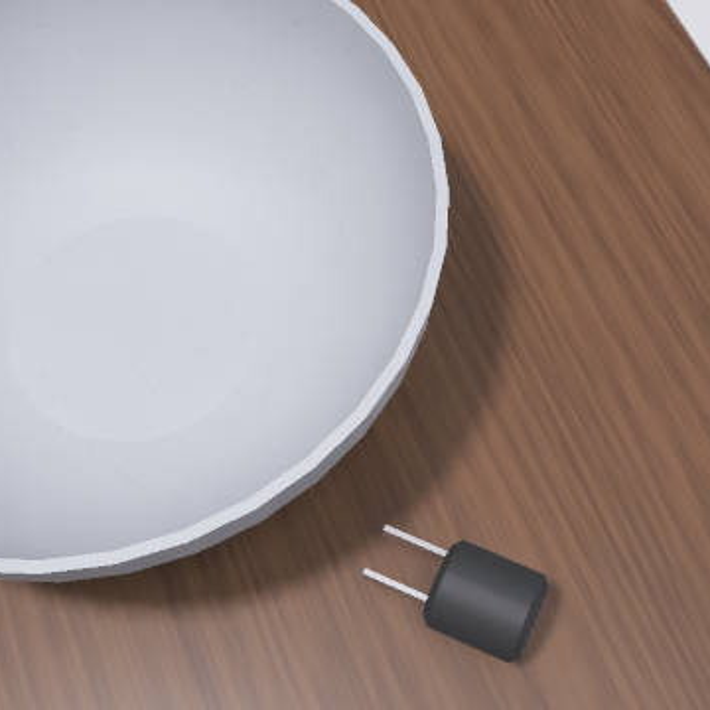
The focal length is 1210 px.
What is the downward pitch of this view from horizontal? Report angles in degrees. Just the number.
64
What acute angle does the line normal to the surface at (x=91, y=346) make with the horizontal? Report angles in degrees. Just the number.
90
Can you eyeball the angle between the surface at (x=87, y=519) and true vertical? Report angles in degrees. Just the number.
47
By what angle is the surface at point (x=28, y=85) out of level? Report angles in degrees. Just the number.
56
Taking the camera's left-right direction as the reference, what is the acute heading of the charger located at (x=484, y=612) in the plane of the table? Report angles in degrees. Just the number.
26
